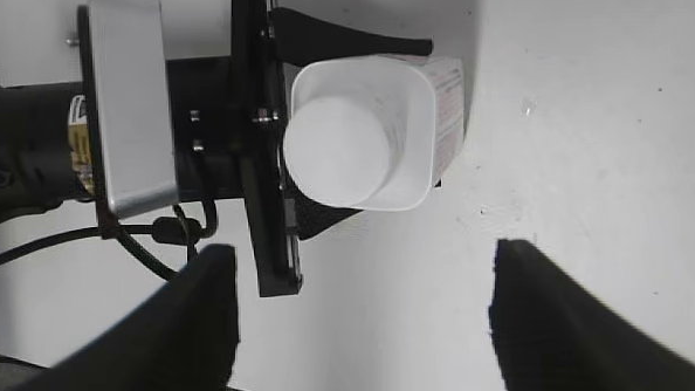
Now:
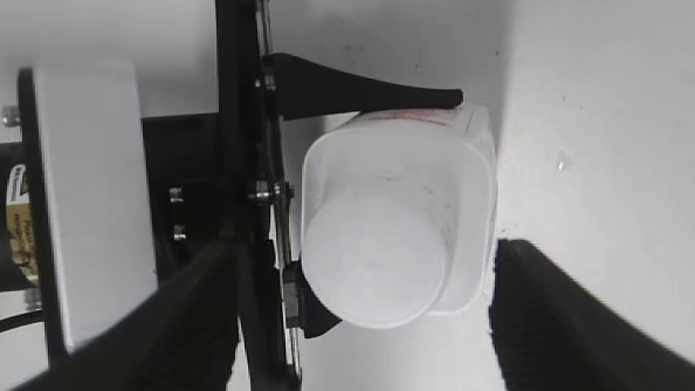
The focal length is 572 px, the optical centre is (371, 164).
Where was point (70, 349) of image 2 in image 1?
[112, 206]
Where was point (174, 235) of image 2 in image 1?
[194, 147]
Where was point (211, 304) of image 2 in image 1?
on the gripper
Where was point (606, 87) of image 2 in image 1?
[562, 40]
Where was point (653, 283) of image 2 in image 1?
[606, 213]
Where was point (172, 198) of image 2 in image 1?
[192, 118]
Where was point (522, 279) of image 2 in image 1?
on the gripper
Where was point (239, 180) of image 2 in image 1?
[245, 108]
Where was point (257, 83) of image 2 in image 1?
[262, 33]
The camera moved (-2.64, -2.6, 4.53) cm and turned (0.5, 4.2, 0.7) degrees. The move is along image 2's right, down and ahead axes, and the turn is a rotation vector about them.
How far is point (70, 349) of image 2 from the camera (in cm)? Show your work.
Match in image 1: (112, 206)
Lens distortion: small
Corrected for the turn = (112, 206) rotated by (-0.5, -4.2, -0.7) degrees = (60, 216)
Shift in y = 216 - 349 = -133 px
Pixels from centre = 216 - 164 = 52 px
Depth = (focal length · move down - pixels from centre · move ahead) / shift = (572 · (-2.6) - 52 · 4.53) / (-133) = (-1487.2 - 235.56) / (-133) = -1722.76 / (-133) = 13.0 cm
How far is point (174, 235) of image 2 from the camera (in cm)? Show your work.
Match in image 1: (194, 147)
Lens distortion: small
Corrected for the turn = (194, 147) rotated by (-0.5, -4.2, -0.7) degrees = (147, 154)
Shift in y = 154 - 235 = -81 px
Pixels from centre = 154 - 164 = -10 px
Depth = (focal length · move down - pixels from centre · move ahead) / shift = (572 · (-2.6) - (-10) · 4.53) / (-81) = (-1487.2 - (-45.3)) / (-81) = -1441.9 / (-81) = 17.8 cm
